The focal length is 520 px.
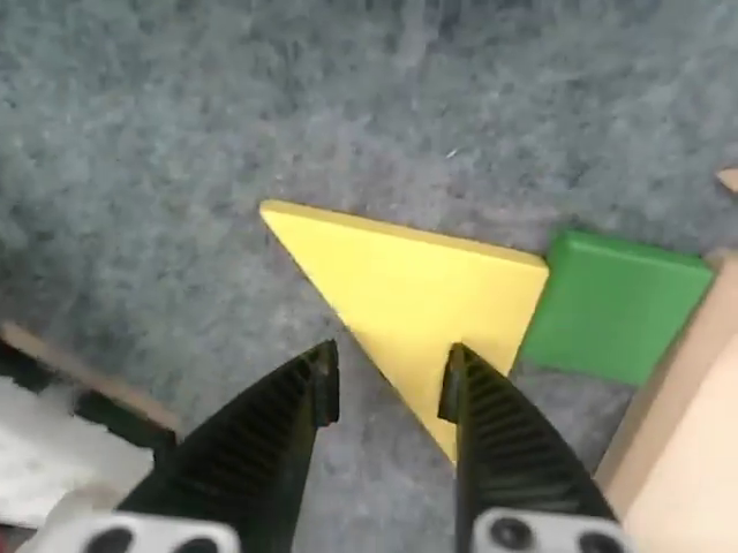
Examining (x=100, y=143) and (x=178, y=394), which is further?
(x=178, y=394)

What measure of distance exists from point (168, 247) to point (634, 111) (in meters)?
0.112

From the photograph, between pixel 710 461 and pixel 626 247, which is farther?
pixel 710 461

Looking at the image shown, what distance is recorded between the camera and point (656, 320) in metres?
0.124

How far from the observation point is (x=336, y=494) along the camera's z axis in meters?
0.170

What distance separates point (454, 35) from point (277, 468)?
9.0cm

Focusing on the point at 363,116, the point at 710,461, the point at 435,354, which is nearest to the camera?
the point at 363,116

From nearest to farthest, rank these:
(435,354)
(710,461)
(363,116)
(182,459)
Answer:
(182,459) → (363,116) → (435,354) → (710,461)

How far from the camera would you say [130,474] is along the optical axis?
0.152 m

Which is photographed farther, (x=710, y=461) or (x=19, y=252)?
(x=710, y=461)

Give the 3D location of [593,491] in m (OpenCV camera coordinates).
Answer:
(0.034, 0.034, 0.083)

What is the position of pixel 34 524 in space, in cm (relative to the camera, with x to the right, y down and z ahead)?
(-10.5, 7.5, 15.6)

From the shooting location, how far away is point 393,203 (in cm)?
12.3

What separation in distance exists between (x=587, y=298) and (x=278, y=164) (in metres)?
0.078

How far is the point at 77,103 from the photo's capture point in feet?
0.374

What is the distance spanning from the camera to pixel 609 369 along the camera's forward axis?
13.2cm

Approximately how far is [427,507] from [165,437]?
8.7 cm

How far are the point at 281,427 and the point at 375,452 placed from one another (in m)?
0.070

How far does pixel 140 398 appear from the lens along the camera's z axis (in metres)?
0.154

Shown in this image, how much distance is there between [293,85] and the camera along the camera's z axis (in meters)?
0.111

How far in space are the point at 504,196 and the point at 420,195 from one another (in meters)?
0.020

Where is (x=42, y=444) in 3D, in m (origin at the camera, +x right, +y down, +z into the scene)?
(-0.092, 0.045, 0.141)

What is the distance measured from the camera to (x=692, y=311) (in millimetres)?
129
